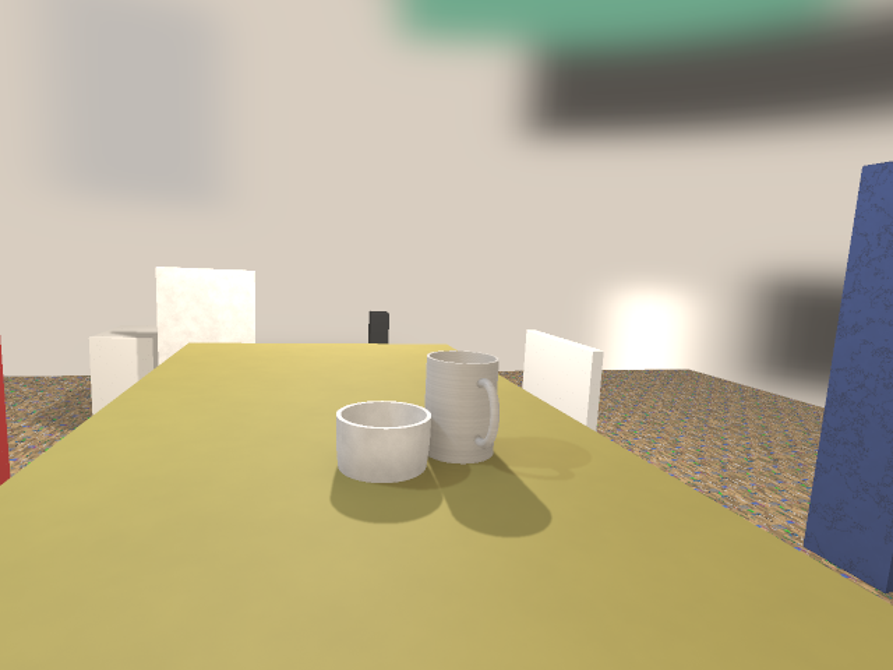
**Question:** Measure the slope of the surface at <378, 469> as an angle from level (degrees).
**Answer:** 85 deg.

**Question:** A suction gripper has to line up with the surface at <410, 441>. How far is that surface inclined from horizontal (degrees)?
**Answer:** 89 deg.

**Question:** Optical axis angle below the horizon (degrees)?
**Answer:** 8 deg.

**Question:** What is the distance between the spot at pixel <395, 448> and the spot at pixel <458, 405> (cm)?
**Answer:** 9 centimeters.

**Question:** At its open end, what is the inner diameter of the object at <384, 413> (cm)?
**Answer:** 9 centimeters.

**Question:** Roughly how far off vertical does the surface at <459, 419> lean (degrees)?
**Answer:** 0 deg.

